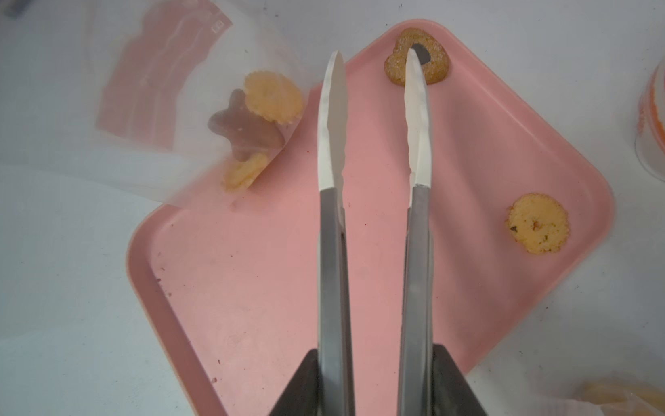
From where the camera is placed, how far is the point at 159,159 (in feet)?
0.811

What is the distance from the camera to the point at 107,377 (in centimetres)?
20.8

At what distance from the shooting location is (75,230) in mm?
241

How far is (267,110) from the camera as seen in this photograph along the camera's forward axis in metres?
0.218

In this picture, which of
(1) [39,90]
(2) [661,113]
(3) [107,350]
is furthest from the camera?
(1) [39,90]

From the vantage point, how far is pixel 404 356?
2.72 inches

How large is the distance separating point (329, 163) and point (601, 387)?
0.217 metres

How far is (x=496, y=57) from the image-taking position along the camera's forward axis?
232mm

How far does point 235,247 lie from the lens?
0.216 m

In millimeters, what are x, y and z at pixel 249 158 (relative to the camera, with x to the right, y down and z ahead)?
(-65, -37, 223)

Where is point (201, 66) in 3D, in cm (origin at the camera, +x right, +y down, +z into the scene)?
(-12.3, -12.6, 27.0)

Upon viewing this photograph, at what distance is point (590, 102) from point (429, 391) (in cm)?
26.9

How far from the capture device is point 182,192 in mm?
235

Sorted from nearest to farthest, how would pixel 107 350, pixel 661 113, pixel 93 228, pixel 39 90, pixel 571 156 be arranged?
pixel 661 113 < pixel 571 156 < pixel 107 350 < pixel 93 228 < pixel 39 90

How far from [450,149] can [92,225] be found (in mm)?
299

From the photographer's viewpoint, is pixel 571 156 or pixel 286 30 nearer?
pixel 571 156

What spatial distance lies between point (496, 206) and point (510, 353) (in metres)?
0.095

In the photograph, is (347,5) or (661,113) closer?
(661,113)

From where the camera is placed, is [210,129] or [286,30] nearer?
[210,129]

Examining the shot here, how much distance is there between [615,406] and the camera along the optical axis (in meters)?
0.144

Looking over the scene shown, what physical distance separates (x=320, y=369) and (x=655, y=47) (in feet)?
1.192

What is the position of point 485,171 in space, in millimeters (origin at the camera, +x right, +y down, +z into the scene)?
(121, -27, 204)

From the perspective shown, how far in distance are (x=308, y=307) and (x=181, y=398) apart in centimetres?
10.3
